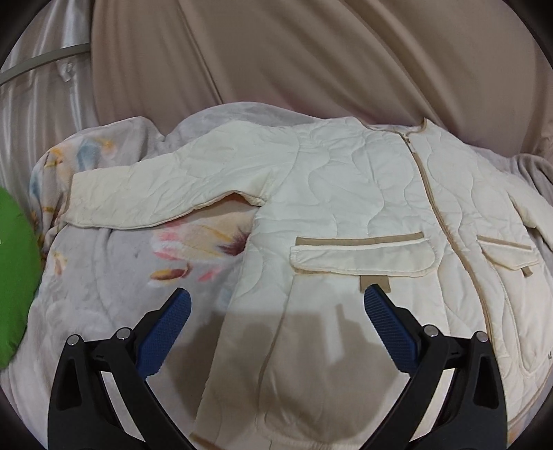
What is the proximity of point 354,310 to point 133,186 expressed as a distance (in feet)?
1.284

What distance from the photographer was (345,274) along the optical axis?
0.583ft

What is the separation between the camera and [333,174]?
0.299m

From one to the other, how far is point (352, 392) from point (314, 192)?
0.228 m

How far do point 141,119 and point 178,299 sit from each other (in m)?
0.586

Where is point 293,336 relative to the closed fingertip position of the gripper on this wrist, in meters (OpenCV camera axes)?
(0.014, 0.045, 0.011)

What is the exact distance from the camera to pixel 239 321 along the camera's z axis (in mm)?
156

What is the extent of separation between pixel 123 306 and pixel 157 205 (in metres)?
0.174

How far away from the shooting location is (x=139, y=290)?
0.204m

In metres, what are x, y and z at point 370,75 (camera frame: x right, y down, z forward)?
(0.206, -0.326, 0.341)

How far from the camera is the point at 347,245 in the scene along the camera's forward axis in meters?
0.210

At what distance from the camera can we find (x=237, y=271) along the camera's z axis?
0.220 m

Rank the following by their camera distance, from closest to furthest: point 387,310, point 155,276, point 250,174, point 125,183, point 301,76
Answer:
point 387,310
point 155,276
point 250,174
point 125,183
point 301,76

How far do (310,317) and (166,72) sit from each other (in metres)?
0.599

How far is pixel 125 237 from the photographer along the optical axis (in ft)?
0.887

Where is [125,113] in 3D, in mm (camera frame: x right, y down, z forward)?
(-444, -337, 452)

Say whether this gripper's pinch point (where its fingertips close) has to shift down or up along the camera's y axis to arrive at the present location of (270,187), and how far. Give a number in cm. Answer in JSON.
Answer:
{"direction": "up", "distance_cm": 8.7}

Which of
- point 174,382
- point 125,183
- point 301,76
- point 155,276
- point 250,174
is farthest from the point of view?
point 301,76

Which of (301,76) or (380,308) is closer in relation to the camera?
(380,308)

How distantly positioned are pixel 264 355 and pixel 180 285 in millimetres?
124

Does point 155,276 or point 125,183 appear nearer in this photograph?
point 155,276

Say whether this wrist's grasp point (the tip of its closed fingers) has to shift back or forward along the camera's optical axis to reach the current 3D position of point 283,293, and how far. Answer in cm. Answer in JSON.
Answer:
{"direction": "forward", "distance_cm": 4.3}

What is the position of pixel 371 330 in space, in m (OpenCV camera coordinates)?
(0.073, 0.078, 0.136)

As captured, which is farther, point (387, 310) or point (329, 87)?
point (329, 87)

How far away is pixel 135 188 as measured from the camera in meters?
0.323

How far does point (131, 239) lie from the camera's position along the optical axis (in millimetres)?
267

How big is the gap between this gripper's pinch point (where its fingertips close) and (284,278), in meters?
0.056
